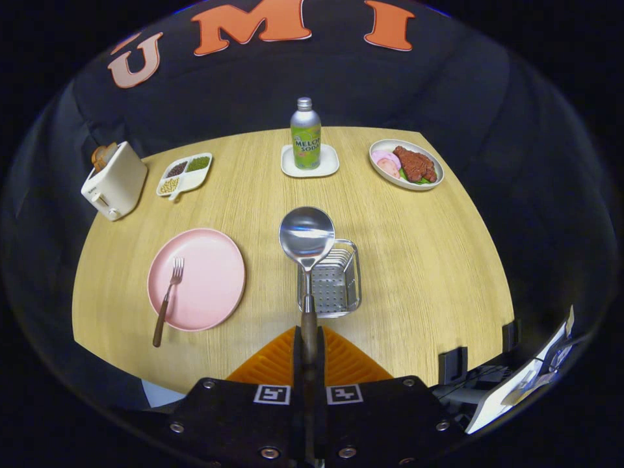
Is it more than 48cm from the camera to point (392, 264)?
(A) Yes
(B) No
B
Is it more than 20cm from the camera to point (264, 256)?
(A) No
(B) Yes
B
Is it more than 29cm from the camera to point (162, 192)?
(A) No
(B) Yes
B
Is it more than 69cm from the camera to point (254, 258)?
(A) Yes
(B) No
B
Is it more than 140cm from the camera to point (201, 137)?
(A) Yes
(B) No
B
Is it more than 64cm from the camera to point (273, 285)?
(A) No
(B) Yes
A
